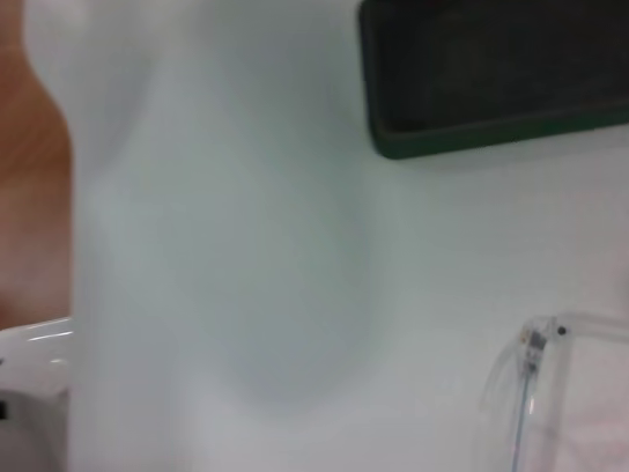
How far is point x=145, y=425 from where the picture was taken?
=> 0.258 metres
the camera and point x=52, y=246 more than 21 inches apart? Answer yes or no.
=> yes
